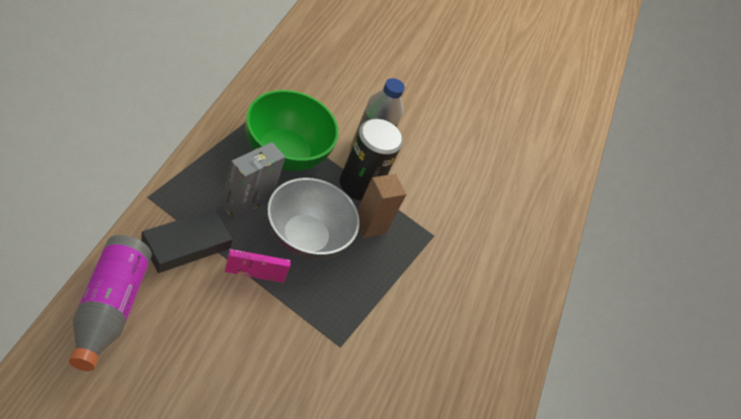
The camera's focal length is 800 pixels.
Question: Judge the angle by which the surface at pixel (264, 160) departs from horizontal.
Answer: 1°.

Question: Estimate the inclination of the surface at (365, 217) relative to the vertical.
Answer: 0°.

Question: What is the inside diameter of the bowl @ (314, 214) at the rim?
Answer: 12.6 centimeters.

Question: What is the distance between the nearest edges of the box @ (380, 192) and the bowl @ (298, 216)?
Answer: 1.8 centimeters.

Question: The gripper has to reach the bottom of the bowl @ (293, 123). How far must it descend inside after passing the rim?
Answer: 5.6 centimeters.

